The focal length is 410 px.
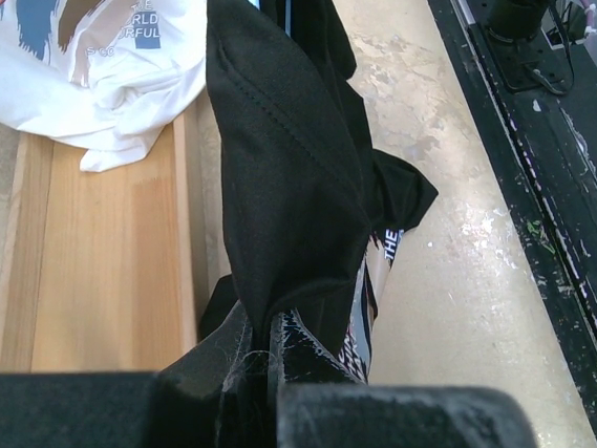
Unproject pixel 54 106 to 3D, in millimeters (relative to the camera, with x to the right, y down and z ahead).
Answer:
(-337, -162, 556)

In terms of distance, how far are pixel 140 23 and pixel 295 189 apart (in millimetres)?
549

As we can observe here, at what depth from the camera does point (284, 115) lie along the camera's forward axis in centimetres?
10.9

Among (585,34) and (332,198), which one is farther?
(585,34)

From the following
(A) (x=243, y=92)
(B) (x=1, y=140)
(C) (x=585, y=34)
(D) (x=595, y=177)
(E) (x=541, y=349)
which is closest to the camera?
(A) (x=243, y=92)

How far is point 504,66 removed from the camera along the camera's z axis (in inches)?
21.27

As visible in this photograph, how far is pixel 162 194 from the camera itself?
537mm

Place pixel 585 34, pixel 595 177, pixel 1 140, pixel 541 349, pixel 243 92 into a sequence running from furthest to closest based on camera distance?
pixel 1 140
pixel 585 34
pixel 595 177
pixel 541 349
pixel 243 92

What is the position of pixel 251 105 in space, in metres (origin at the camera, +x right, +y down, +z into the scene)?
(-0.012, -0.031, 0.108)

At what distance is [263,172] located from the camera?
10.8 centimetres

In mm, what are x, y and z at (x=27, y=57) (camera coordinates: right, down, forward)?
(-351, -216, 522)

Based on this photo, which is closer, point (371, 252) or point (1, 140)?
point (371, 252)

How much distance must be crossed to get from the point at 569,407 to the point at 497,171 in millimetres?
267

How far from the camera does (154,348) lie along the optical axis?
0.457 m

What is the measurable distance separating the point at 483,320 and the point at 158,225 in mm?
398

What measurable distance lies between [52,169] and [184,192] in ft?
0.799

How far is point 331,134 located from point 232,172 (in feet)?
0.100

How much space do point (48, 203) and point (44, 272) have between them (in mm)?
102

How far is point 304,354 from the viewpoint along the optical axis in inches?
3.50

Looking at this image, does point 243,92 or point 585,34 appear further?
point 585,34

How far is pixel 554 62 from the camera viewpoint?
1.750ft

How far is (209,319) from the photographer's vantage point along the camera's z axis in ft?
1.425

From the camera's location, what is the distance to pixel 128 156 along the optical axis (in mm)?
558
